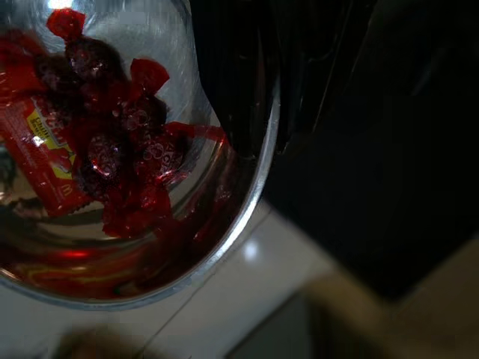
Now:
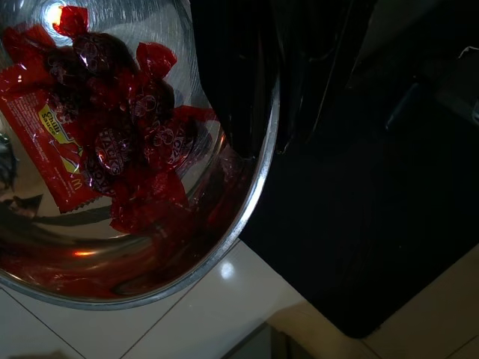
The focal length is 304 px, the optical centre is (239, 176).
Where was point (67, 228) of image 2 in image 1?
moved
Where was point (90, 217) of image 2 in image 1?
moved
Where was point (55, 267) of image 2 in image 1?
moved
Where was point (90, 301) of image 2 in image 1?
on the gripper
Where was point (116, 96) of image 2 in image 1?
moved
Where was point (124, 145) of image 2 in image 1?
moved
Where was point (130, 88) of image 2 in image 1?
moved
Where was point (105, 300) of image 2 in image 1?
on the gripper
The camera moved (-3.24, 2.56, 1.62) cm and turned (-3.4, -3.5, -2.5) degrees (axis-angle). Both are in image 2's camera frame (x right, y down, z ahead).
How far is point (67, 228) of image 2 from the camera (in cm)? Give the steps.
Same point in image 1: it moved, so can't triangulate
Depth by eye ≈ 16.1 cm
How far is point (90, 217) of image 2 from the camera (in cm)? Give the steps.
Same point in image 1: it moved, so can't triangulate
Depth by eye ≈ 16.0 cm
